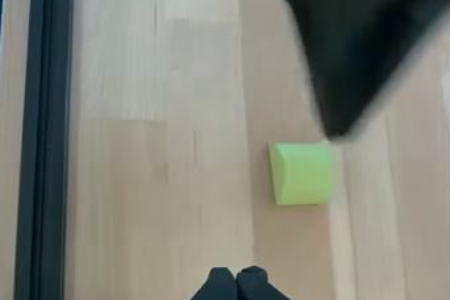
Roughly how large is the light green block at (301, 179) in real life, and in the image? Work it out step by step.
Physical size ≈ 3.4 cm
Endpoints: (300, 144), (302, 205)
Size in the image = √((302 − 300)² + (205 − 144)²) = 61 px
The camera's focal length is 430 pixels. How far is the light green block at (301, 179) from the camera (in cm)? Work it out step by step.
Distance = focal length × physical size / size in the image = 430 × 3.4 / 61 = 24.0 cm
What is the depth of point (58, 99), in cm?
22.2
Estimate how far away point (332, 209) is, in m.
0.251
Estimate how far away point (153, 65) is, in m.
0.249
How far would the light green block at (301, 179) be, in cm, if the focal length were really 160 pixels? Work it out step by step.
Distance = focal length × physical size / size in the image = 160 × 3.4 / 61 = 8.9 cm
